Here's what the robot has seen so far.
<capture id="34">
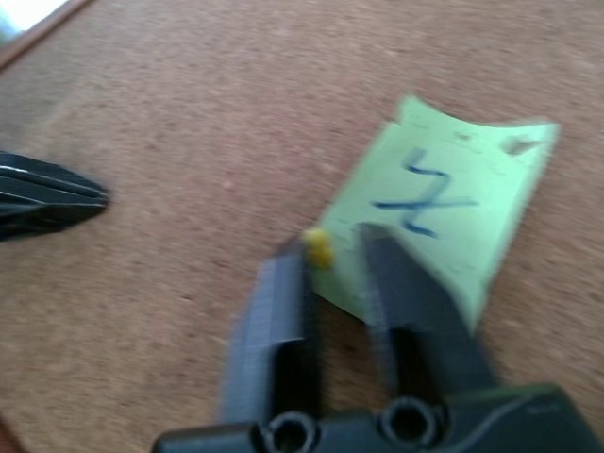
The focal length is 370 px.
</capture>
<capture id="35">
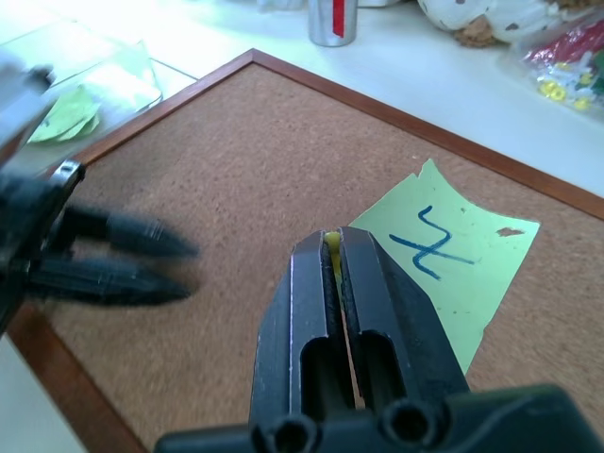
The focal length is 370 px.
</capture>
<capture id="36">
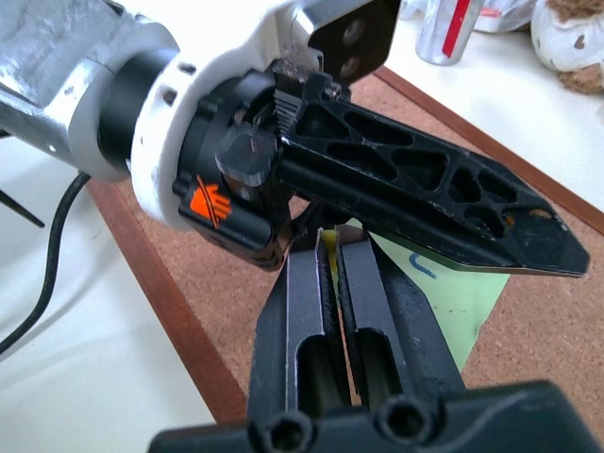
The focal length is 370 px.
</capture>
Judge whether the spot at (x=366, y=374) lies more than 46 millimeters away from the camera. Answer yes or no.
Yes.
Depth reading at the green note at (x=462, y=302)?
About 116 millimeters.
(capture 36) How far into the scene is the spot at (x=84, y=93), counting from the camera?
About 102 millimeters.
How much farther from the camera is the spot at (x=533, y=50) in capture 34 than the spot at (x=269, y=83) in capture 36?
41 millimeters.
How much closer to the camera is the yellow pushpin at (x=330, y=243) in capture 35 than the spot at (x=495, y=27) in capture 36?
281 millimeters.
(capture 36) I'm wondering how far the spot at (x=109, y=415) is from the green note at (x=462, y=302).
About 179 millimeters.
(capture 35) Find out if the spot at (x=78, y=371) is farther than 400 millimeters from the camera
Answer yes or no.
No.
